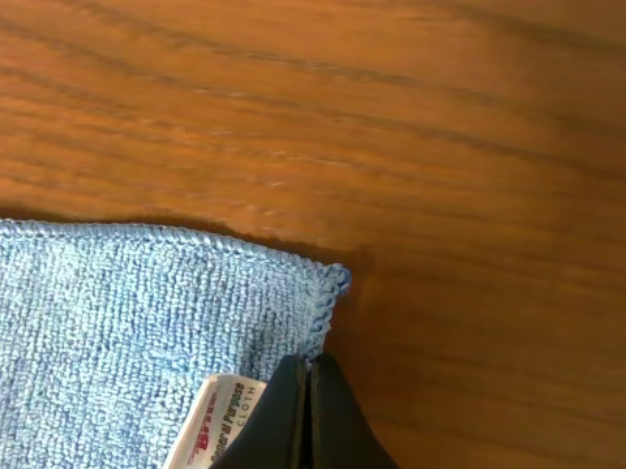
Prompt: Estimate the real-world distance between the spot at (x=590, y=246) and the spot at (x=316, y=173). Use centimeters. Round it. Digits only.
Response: 7

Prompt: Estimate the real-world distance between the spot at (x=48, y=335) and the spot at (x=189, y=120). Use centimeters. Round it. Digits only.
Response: 7

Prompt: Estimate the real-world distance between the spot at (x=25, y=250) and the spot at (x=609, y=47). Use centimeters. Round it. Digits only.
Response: 16

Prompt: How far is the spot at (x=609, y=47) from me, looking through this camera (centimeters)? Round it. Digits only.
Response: 10

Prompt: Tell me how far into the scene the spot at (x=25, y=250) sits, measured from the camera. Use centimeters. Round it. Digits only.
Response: 11

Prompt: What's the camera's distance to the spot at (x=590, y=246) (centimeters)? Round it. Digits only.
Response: 10

